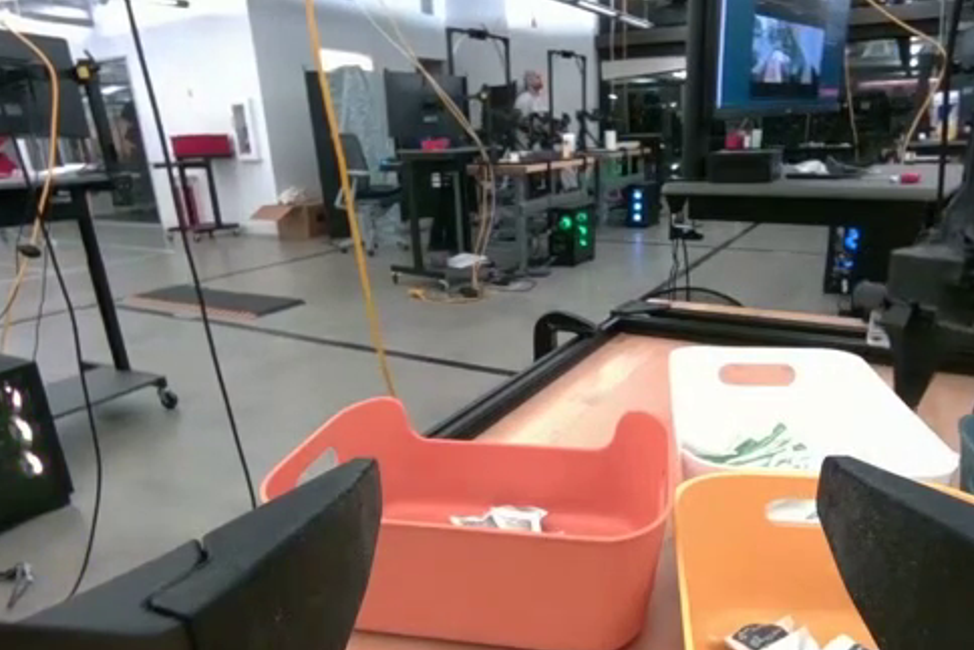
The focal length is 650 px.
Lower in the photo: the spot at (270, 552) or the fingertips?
the spot at (270, 552)
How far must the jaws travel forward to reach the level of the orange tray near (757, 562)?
17.8cm
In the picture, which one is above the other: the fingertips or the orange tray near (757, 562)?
the fingertips
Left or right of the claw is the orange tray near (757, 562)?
right
